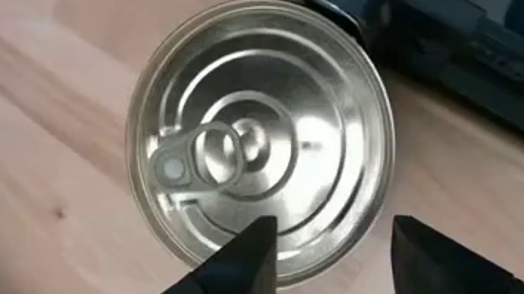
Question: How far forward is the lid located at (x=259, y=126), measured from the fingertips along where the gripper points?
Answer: 35 millimetres.

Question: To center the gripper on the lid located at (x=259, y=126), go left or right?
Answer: Left.

